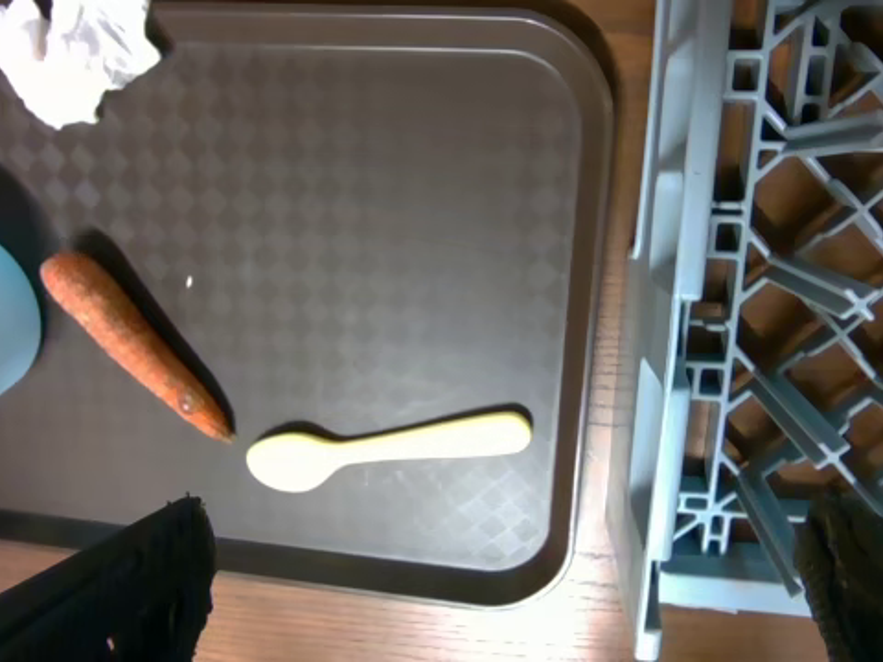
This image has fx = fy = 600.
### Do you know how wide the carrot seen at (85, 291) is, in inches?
0.9

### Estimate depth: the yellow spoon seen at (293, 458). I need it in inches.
12.8

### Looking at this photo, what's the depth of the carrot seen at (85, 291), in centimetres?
29.6

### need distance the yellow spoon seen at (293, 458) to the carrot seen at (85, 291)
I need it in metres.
0.134

